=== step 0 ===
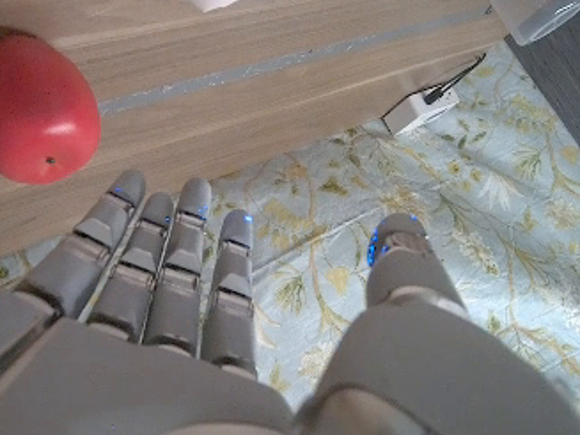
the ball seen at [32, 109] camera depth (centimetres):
19.7
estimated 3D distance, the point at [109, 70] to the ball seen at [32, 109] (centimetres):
10.4
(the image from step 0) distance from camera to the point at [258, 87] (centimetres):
45.9
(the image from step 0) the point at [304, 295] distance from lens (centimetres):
62.2
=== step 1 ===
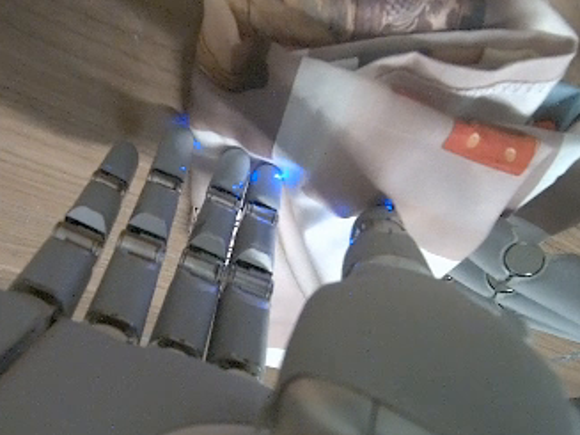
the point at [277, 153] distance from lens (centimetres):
15.0
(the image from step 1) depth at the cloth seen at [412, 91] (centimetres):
14.0
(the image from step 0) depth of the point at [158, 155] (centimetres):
46.1
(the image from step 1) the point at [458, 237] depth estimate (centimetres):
16.0
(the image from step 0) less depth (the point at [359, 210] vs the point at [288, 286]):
point at [288, 286]
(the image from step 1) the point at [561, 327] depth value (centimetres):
17.1
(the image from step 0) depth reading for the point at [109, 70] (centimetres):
28.8
